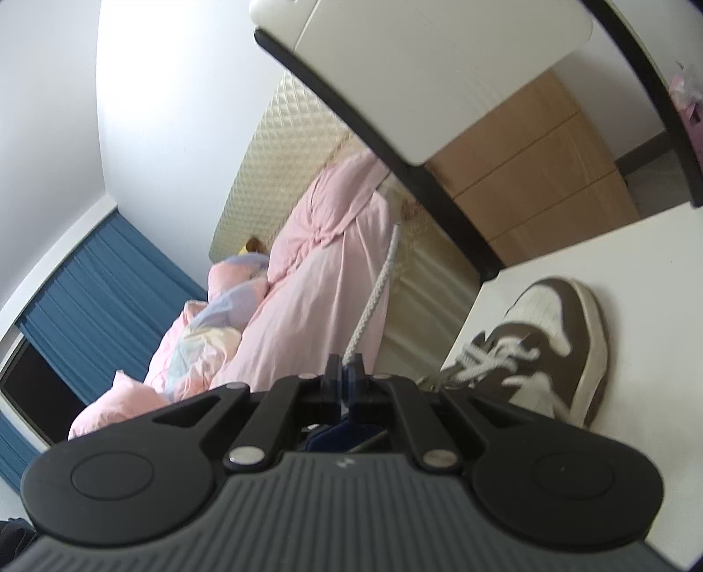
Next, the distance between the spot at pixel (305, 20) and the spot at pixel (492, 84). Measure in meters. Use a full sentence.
The spot at pixel (305, 20) and the spot at pixel (492, 84) sit about 0.25m from each other.

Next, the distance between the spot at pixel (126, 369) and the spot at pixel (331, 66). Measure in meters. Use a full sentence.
The spot at pixel (126, 369) and the spot at pixel (331, 66) sit about 3.18m from each other.

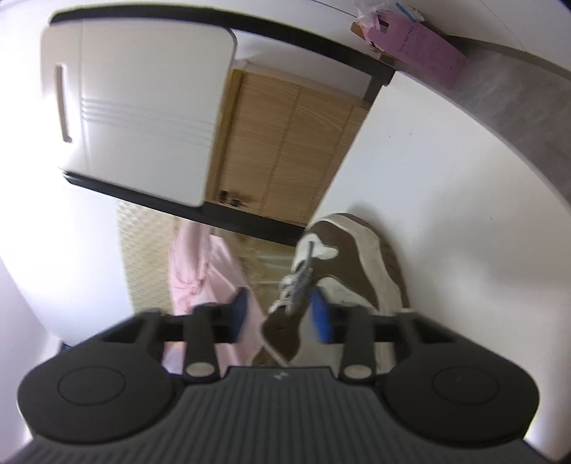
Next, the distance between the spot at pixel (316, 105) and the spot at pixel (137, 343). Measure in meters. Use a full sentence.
The spot at pixel (316, 105) and the spot at pixel (137, 343) sit about 0.66m from each other.

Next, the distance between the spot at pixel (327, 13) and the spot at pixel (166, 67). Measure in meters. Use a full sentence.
The spot at pixel (327, 13) and the spot at pixel (166, 67) sit about 0.87m from each other.

